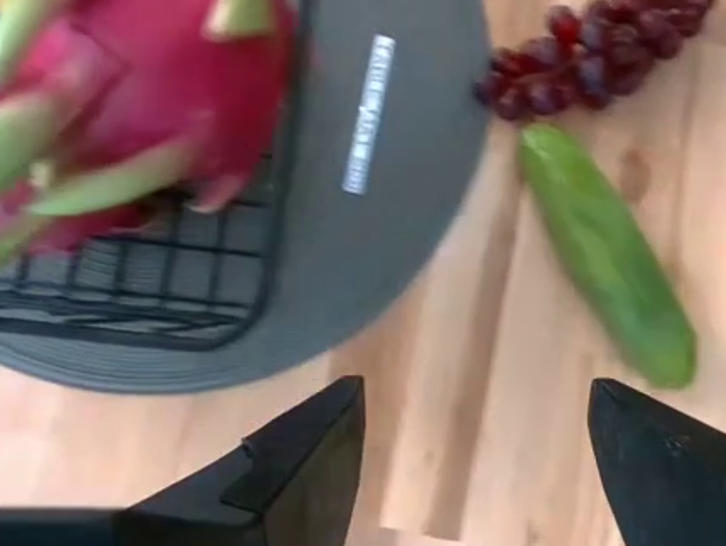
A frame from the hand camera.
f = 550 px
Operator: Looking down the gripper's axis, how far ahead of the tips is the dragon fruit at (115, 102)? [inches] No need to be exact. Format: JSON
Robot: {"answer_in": 3}
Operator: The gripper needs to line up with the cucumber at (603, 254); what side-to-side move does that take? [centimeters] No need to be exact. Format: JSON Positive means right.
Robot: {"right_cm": 7}
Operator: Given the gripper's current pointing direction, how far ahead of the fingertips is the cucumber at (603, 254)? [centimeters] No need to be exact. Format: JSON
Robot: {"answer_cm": 18}
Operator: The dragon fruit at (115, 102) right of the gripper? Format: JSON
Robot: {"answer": false}
